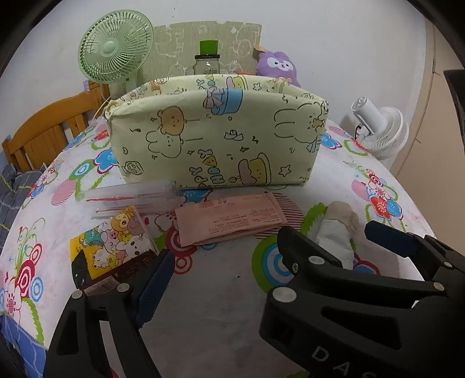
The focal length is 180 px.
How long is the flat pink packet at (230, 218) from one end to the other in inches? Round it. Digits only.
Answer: 4
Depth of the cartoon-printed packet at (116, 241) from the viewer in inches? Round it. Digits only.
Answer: 4
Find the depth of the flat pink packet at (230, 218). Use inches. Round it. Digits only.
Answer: 6
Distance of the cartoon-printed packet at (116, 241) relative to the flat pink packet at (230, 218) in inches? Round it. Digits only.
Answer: 4
